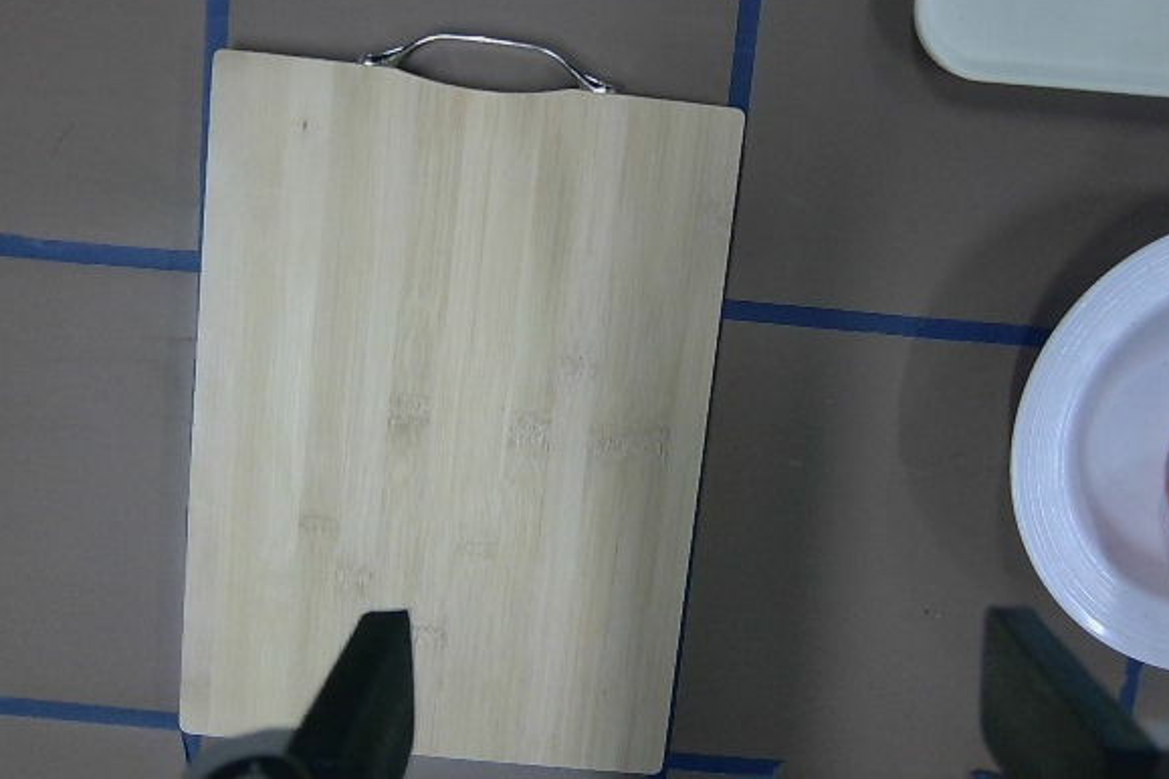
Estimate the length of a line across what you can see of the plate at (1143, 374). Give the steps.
Actual size ≈ 19.6 cm
Edge pixels: (1134, 255), (1134, 656)
Apparent size = 656 − 255 = 401 px
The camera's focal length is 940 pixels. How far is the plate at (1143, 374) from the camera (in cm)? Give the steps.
Depth = focal length × actual size / apparent size = 940 × 19.6 / 401 = 45.9 cm
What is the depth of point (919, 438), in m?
0.462
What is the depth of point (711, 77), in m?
0.434
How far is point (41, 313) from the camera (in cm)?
44.4
